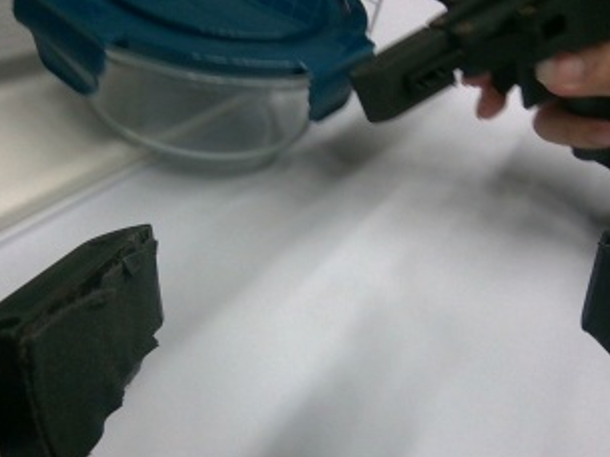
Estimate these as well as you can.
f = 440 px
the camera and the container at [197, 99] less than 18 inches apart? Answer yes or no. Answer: Yes.
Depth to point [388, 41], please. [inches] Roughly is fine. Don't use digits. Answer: Sixteen inches.
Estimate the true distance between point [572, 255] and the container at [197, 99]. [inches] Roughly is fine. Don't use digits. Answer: Nine inches.
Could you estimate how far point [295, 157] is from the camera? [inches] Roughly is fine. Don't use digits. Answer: Ten inches.
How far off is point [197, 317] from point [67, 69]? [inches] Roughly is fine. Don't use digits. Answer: Five inches.
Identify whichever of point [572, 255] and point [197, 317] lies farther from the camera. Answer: Point [572, 255].
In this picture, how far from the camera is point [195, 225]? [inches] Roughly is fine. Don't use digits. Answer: Eight inches.
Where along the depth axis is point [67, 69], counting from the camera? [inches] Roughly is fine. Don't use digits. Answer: Seven inches.
